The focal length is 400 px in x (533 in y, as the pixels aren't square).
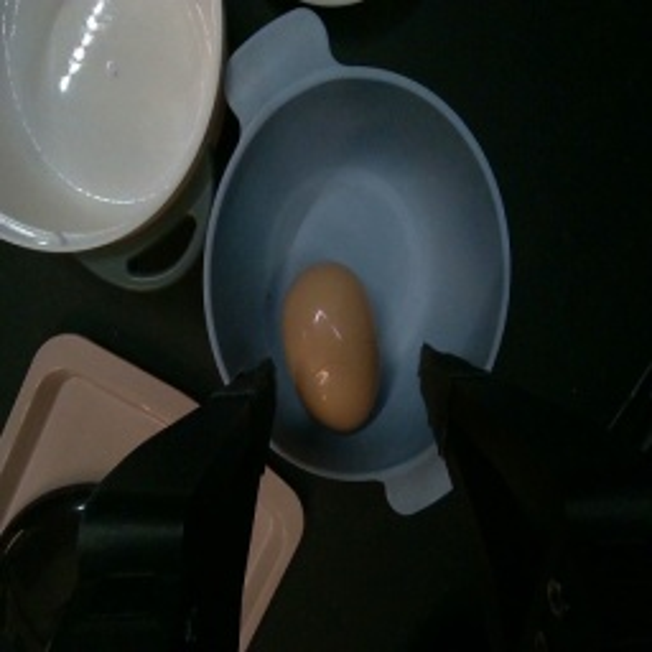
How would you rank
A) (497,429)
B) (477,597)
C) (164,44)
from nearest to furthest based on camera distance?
(497,429) < (164,44) < (477,597)

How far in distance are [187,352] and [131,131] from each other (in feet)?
0.278

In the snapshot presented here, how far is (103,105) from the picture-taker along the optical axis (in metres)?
0.186

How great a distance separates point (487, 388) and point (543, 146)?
14.9cm

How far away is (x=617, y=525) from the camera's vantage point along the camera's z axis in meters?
0.070

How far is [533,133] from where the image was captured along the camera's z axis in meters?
0.207

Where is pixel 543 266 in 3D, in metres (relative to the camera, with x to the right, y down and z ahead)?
(0.119, -0.025, 0.217)

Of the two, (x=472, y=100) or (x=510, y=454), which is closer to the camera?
(x=510, y=454)

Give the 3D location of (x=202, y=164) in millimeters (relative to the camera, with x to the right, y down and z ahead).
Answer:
(-45, -44, 145)

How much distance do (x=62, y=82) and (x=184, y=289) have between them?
89mm

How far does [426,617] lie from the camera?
9.54 inches

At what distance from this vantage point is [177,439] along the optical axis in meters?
0.092

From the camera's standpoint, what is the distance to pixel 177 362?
0.210m

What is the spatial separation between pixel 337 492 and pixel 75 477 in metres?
0.141

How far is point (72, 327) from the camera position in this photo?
20.4 centimetres

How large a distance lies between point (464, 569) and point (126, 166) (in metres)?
0.250

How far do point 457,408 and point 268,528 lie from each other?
145mm

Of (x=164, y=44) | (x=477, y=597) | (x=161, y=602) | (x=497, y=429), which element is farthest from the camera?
(x=477, y=597)

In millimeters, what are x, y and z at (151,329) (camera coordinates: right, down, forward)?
(-90, 1, 207)

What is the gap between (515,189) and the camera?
210 mm

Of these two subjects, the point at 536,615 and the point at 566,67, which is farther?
the point at 566,67

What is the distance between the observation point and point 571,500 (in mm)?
70
